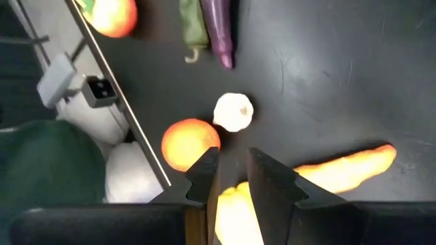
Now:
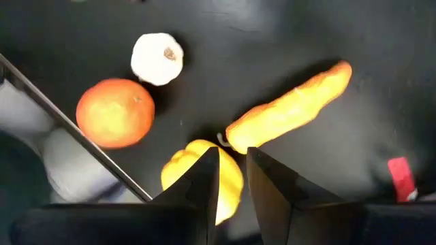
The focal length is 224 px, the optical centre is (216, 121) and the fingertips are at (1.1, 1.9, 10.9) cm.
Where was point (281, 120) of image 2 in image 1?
[325, 181]
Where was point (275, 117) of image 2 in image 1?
[320, 178]
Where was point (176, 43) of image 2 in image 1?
[250, 103]
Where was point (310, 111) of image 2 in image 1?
[352, 180]
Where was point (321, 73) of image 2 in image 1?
[368, 150]
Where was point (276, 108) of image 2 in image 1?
[322, 171]
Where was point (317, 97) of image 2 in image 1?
[361, 170]
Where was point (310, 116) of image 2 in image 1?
[352, 185]
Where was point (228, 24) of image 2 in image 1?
[294, 97]
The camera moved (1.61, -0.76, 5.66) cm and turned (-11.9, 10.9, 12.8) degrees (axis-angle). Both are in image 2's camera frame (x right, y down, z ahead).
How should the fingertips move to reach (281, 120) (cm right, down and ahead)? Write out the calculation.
Match in image 1: (325, 181)
Lens distortion: small
Without the rotation = (325, 181) rotated by (11.9, -10.9, -12.8) degrees = (279, 112)
Disparity in y = 112 − 120 = -8 px, too small to triangulate
Estimated depth ≈ 18.6 cm
Right of the camera = (x − centre x) × depth ÷ focal length = (281 − 216) × 18.6 ÷ 224 = 5.4 cm
Down from the camera = (y − centre y) × depth ÷ focal length = (120 − 121) × 18.6 ÷ 224 = -0.1 cm
Offset = (right, down, depth) − fingertips = (5.4, -0.1, 18.6) − (1.1, 1.9, 10.9) = (4.3, -2.0, 7.7) cm
Would closing now pinch that exact spot? no
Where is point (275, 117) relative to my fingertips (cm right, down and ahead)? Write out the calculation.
Match in image 1: (320, 178)
Lens distortion: small
Without the rotation = (320, 178) rotated by (11.9, -10.9, -12.8) degrees = (275, 111)
Disparity in y = 111 − 117 = -6 px, too small to triangulate
Estimated depth ≈ 18.8 cm
Right of the camera = (x − centre x) × depth ÷ focal length = (275 − 216) × 18.8 ÷ 224 = 5.0 cm
Down from the camera = (y − centre y) × depth ÷ focal length = (117 − 121) × 18.8 ÷ 224 = -0.3 cm
Offset = (right, down, depth) − fingertips = (5.0, -0.3, 18.8) − (1.1, 1.9, 10.9) = (3.9, -2.2, 7.9) cm
Would closing now pinch that exact spot? no
